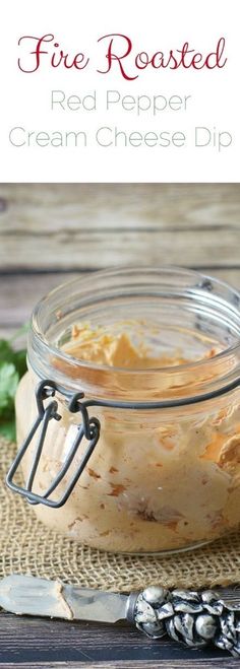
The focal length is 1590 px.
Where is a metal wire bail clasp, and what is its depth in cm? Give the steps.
Pixel: (43, 424)
Opposite edges: (37, 504), (75, 393)
Size in pixels = √((75 − 37)² + (504 − 393)²) = 117 px
Real size ≈ 5.0 cm
Distance from the camera = focal length × real size ÷ size in pixels = 1590 × 5.0 ÷ 117 = 67.9 cm
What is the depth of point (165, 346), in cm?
80.8
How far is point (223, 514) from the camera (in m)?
0.701
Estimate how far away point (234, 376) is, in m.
0.693
